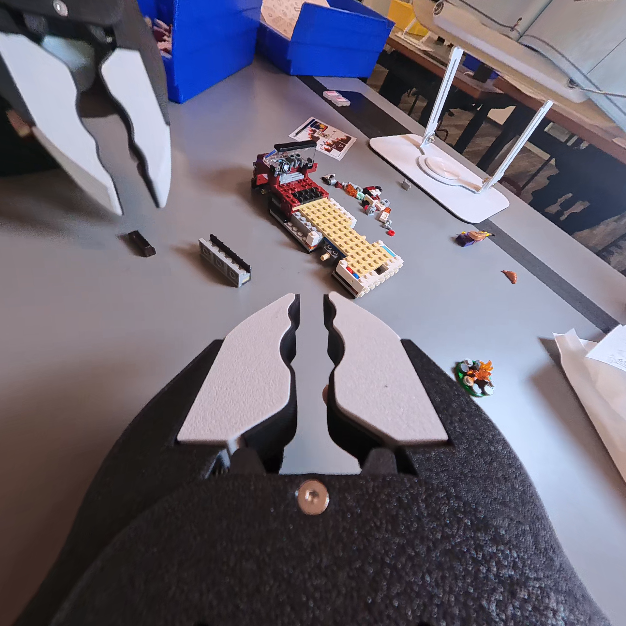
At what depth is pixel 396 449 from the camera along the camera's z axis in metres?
0.06

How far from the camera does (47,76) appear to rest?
147 millimetres

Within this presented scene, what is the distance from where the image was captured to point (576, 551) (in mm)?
171

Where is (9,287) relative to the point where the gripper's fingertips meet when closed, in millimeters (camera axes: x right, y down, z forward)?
(-197, -9, 26)

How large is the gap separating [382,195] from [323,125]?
0.608ft

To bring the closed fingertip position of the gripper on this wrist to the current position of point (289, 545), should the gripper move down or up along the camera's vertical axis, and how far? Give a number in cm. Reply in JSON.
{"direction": "down", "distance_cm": 4.7}

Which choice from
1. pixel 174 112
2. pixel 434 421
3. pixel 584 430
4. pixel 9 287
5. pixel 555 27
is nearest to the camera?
pixel 434 421

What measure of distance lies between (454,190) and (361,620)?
49.7 cm

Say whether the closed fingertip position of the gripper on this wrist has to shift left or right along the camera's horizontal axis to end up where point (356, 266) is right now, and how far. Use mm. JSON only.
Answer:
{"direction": "right", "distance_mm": 39}

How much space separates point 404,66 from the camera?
154.5 cm

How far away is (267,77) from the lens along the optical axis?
19.15 inches

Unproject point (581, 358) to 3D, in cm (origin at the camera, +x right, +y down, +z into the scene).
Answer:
(25.5, 4.4, 25.0)

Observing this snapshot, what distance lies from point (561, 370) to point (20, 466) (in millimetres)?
410

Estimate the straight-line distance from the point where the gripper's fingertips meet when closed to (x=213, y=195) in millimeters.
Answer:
198

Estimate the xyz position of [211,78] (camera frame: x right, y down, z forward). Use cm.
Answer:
(-15.2, -35.1, 39.3)

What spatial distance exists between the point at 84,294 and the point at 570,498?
37.2 centimetres

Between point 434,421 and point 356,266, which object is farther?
point 356,266

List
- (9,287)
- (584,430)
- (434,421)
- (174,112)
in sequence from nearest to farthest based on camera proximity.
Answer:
(434,421), (9,287), (584,430), (174,112)

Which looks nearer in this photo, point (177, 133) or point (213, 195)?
point (213, 195)

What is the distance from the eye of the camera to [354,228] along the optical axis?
301 millimetres

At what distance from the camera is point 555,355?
269mm

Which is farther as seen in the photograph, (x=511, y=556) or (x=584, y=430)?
(x=584, y=430)

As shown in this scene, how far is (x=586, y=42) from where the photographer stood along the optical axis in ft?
0.80

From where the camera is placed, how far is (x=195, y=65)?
34.3cm

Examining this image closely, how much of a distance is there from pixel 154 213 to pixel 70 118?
0.09 metres

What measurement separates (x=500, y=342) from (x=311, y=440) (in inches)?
8.47

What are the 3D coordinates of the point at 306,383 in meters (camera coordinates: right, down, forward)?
(-0.005, 0.050, 0.186)
